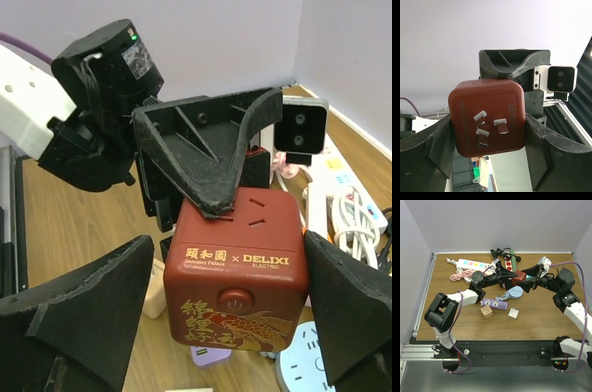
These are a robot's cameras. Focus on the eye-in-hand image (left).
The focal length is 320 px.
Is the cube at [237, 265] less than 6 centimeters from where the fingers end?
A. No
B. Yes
B
